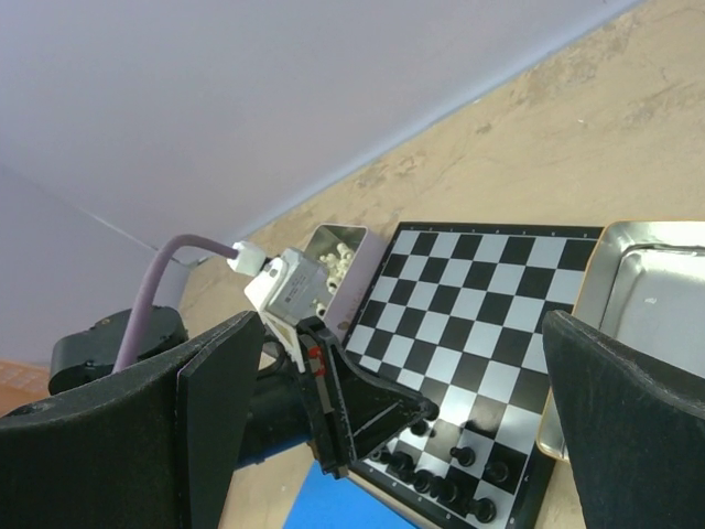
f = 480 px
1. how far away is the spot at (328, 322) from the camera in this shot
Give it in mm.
Around 559 mm.
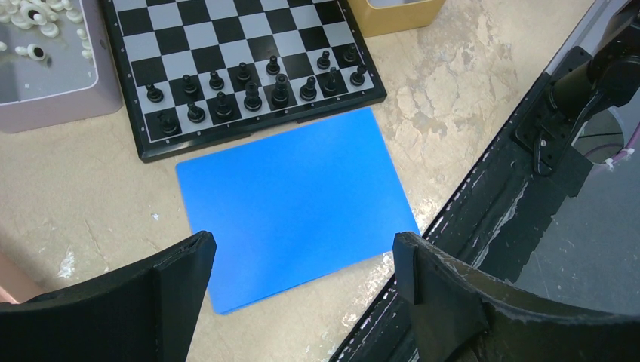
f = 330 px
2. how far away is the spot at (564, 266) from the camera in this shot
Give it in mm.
Around 380 mm.
